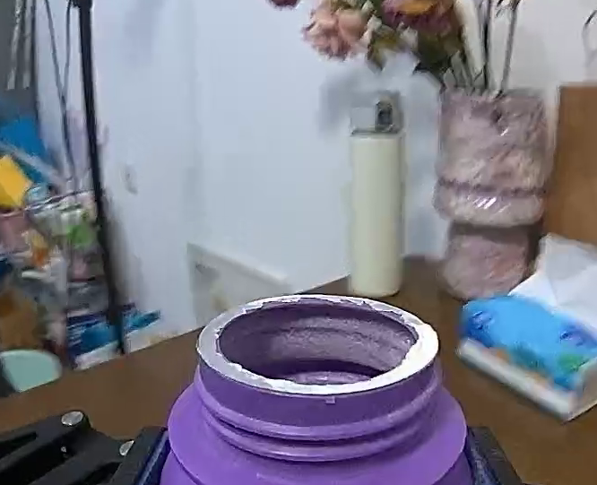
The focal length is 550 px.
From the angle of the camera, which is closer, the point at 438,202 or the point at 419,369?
the point at 419,369

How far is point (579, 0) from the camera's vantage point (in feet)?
1.71

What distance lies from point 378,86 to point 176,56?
670 mm

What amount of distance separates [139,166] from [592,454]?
146.2 cm

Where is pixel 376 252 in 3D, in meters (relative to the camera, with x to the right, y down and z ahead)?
(0.089, 0.011, 0.623)

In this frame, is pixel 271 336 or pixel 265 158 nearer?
pixel 271 336

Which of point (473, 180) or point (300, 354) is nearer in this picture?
point (300, 354)

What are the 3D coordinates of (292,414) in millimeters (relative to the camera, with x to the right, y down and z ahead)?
(-1, 26, 79)

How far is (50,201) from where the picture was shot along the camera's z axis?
180.9cm

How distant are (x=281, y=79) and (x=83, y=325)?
1.10m

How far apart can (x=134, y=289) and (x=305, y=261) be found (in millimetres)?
974

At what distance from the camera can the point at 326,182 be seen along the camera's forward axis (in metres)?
0.94

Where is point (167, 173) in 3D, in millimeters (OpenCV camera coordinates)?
(-350, -187, 1438)

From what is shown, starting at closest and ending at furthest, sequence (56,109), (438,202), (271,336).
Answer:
1. (271,336)
2. (438,202)
3. (56,109)

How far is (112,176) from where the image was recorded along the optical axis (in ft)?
5.81

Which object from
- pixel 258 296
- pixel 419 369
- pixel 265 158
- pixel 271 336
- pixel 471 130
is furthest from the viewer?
pixel 258 296

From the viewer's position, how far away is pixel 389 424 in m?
0.08

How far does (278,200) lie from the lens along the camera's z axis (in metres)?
1.07

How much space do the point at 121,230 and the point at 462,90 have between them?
147.3cm

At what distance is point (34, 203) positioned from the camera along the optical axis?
1876mm

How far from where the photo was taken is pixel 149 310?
175.5cm

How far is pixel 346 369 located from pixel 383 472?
3.4 centimetres

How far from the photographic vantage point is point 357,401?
0.263ft
